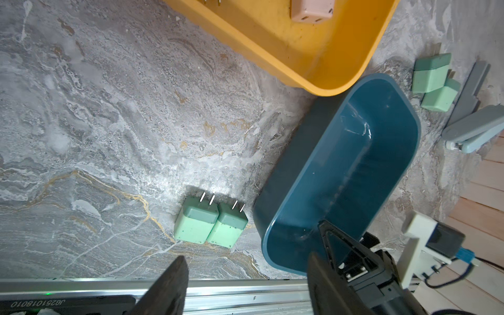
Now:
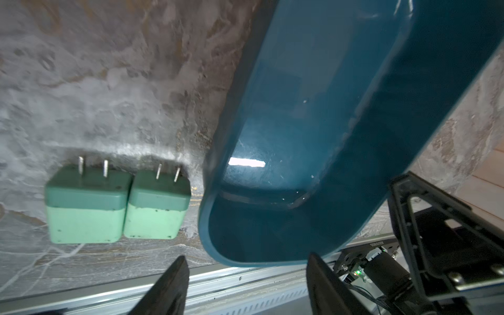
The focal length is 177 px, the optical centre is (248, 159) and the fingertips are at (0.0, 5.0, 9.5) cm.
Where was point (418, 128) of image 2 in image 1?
[376, 196]
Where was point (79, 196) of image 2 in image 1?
[199, 212]
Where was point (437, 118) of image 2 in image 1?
[387, 192]
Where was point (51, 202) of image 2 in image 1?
[186, 214]
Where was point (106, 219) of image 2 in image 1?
[205, 228]
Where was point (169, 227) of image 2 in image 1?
[232, 239]
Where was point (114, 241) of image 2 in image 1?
[200, 243]
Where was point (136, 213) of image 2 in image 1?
[220, 227]
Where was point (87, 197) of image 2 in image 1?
[202, 213]
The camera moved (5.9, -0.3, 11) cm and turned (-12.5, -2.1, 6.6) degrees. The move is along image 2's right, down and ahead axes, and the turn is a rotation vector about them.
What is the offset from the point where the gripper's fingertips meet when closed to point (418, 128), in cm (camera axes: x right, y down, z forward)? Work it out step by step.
In image 1: (376, 196)
Lens distortion: small
With the camera's turn undone = (376, 196) rotated by (12.5, 2.1, -6.6) degrees = (386, 142)
Shift in x = 386 - 418 = -32 px
Pixels from centre = 386 - 248 = 138 px
Depth = (focal length · move right - pixels from centre · move ahead) / shift = (177 · 5.9 - 138 · 11) / (-32) = (1044.3 - 1518) / (-32) = -473.7 / (-32) = 14.8 cm
Right of the camera ≈ 14.3 cm
Down from the camera ≈ -2.5 cm
Offset = (right, down, depth) - fingertips = (14.3, -2.5, 14.8) - (0.0, 5.0, 9.5) = (14.3, -7.5, 5.3) cm
Would the fingertips close on that exact spot? no
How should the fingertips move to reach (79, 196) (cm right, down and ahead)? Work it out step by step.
In image 1: (199, 212)
Lens distortion: small
With the camera's turn undone = (199, 212) rotated by (12.5, 2.1, -6.6) degrees = (212, 176)
Shift in x = 212 - 79 = 133 px
Pixels from centre = 212 - 248 = -36 px
Depth = (focal length · move right - pixels from centre · move ahead) / shift = (177 · 5.9 - (-36) · 11) / 133 = (1044.3 - (-396)) / 133 = 1440.3 / 133 = 10.8 cm
Right of the camera ≈ -10.3 cm
Down from the camera ≈ 2.1 cm
Offset = (right, down, depth) - fingertips = (-10.3, 2.1, 10.8) - (0.0, 5.0, 9.5) = (-10.3, -2.9, 1.3) cm
Would the fingertips close on that exact spot? no
